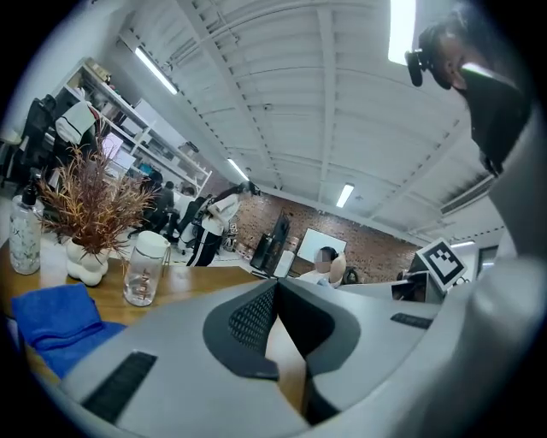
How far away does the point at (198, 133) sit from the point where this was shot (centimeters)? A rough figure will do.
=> 281 centimeters.
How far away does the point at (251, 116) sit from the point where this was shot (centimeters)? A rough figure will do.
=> 201 centimeters.
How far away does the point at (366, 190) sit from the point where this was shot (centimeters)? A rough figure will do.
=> 263 centimeters.
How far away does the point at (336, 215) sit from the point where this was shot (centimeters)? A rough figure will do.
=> 373 centimeters.
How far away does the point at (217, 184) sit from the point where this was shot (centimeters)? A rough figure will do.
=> 429 centimeters.
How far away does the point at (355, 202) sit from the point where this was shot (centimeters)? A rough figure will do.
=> 331 centimeters.
